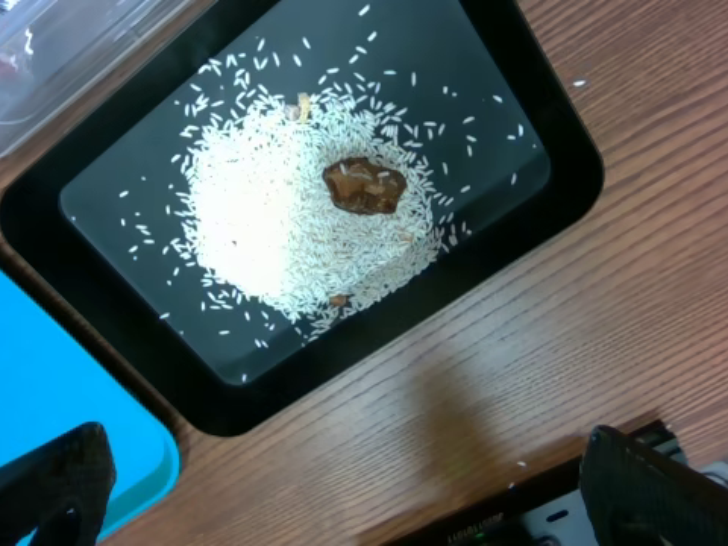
1. closer one? the surface at (401, 44) / the surface at (97, 357)
Answer in a sentence.
Of the two, the surface at (401, 44) and the surface at (97, 357), the one nearest the camera is the surface at (401, 44).
2. Is the surface at (376, 367) less than 100 mm out from the lens?
No
3. Which object, the surface at (586, 146) or the surface at (317, 349), has more distance to the camera? Answer in a sentence.
Between the surface at (586, 146) and the surface at (317, 349), the object deeper in the scene is the surface at (317, 349).
